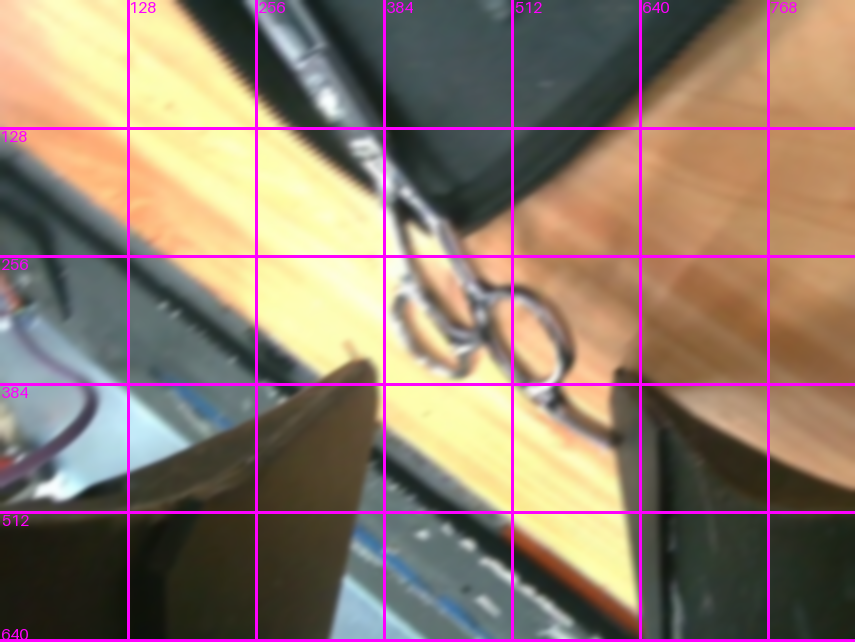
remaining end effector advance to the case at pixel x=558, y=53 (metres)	0.022
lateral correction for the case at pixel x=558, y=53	right
